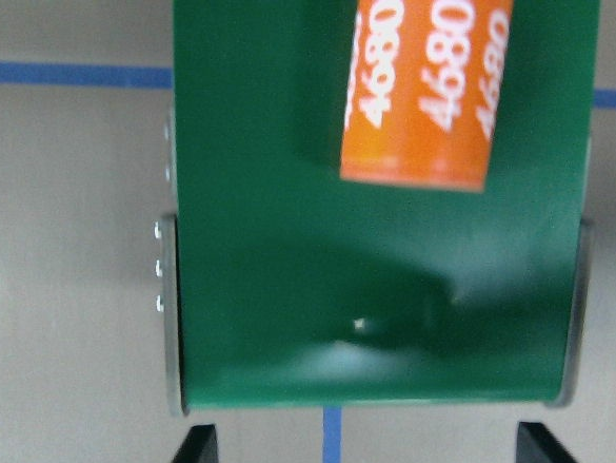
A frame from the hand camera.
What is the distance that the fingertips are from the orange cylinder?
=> About 122 millimetres.
